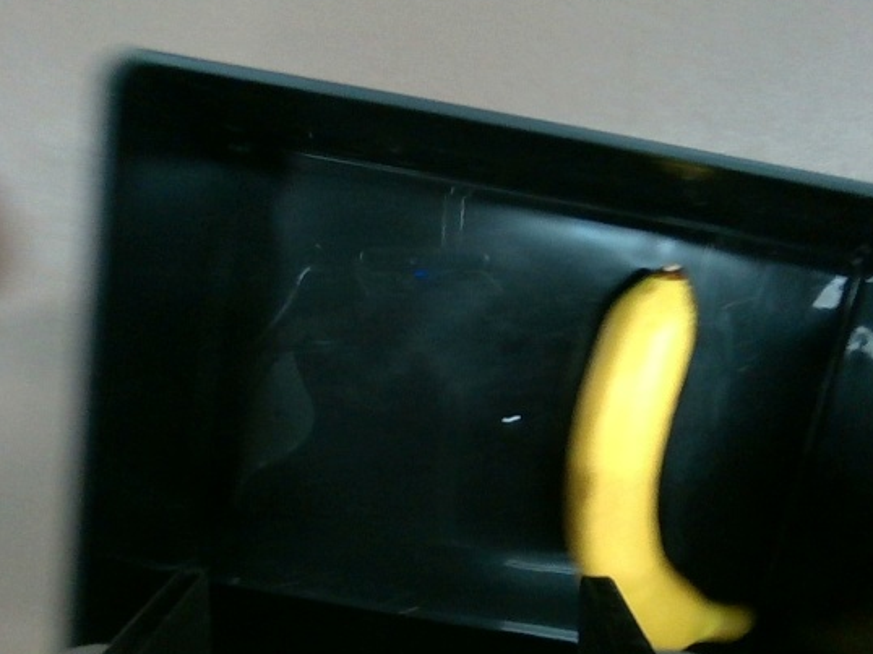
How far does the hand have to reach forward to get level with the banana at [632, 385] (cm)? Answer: about 10.7cm
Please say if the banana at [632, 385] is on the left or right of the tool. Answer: right
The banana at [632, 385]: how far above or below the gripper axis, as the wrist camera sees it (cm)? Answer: 4.7cm up
